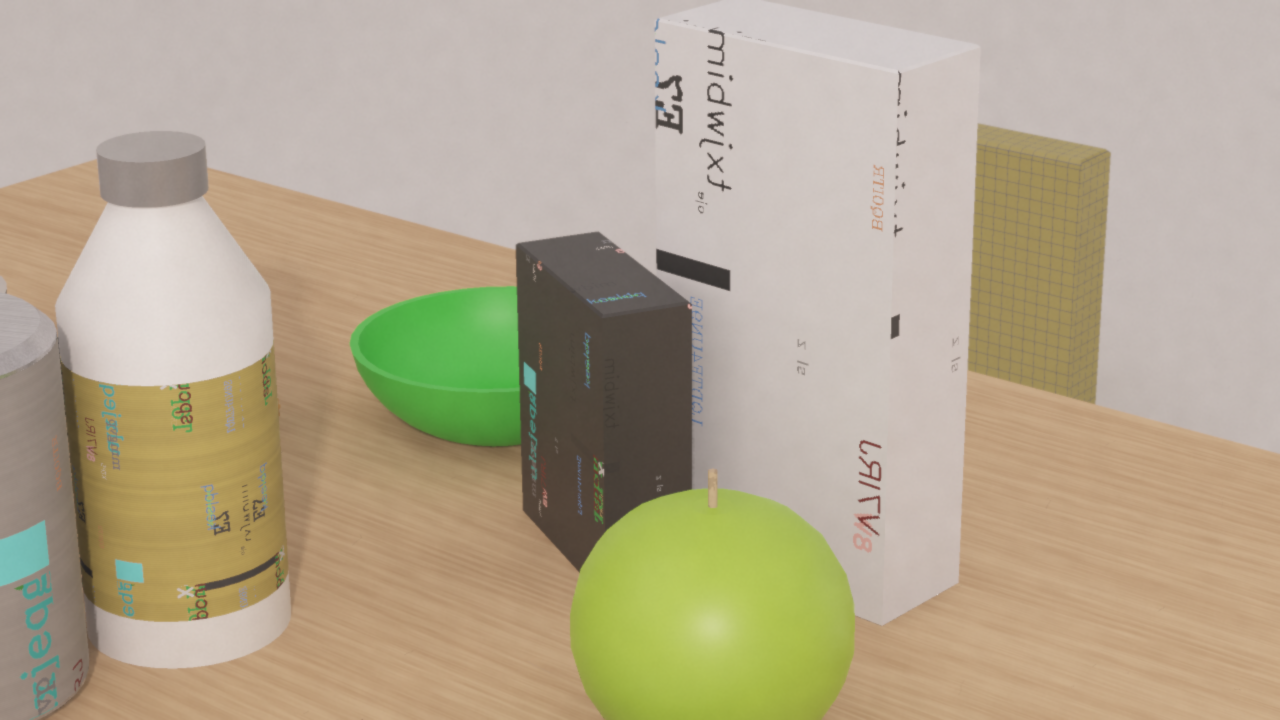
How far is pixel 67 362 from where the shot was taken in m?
0.722

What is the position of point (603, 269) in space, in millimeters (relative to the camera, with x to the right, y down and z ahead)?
(-11, -27, 780)

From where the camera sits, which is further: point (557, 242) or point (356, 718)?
point (557, 242)

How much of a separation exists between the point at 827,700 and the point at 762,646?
0.032 m

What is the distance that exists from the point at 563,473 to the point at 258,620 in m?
0.107

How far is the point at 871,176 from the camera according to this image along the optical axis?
0.716 meters

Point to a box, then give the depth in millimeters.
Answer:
(825,274), 738 millimeters

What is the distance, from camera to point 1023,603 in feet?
2.546

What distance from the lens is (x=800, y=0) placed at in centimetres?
430.8

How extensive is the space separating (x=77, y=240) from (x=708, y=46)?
1.443ft

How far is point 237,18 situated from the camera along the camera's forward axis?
4.226m

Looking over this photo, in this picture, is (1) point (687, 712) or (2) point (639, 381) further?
(2) point (639, 381)

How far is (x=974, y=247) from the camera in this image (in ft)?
8.317

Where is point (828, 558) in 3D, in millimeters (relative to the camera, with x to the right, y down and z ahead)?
(49, 52, 675)

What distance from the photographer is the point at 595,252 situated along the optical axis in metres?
0.795

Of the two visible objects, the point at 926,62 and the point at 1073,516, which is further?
the point at 1073,516

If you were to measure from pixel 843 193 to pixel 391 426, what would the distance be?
0.796ft

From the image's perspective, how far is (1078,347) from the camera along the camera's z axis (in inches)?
98.76
